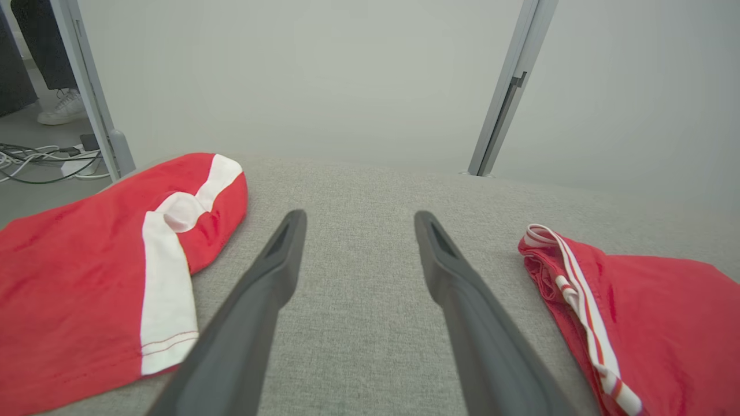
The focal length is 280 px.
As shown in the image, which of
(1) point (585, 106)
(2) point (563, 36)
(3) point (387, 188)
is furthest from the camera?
(1) point (585, 106)

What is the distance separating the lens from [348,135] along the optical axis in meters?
0.72

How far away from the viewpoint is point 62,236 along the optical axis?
22.4 cm

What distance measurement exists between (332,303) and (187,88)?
0.72 metres

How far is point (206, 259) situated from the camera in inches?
9.20

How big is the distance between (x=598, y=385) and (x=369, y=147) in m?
0.64

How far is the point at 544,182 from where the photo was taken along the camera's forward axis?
759 mm

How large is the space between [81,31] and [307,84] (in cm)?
54.6

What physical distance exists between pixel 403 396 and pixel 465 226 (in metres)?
0.19

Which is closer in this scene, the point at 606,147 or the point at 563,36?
the point at 563,36

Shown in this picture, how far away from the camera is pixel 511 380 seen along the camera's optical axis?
2.08 inches

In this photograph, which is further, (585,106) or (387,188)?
(585,106)

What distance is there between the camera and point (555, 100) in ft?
2.13

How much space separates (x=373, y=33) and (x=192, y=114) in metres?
0.50

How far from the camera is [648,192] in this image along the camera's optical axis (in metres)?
0.75

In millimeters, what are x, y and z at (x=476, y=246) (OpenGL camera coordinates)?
(111, -46, -290)

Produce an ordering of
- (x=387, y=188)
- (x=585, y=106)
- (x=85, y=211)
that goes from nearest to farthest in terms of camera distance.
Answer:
(x=85, y=211) → (x=387, y=188) → (x=585, y=106)

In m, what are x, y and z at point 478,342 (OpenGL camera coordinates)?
(0.024, -0.030, -0.061)

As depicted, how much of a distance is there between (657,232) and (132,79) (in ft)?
3.52

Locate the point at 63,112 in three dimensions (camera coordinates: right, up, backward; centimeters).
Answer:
(-148.4, 43.7, -129.0)

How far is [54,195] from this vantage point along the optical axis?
906mm

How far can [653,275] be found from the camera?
0.24 metres

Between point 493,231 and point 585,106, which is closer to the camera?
point 493,231
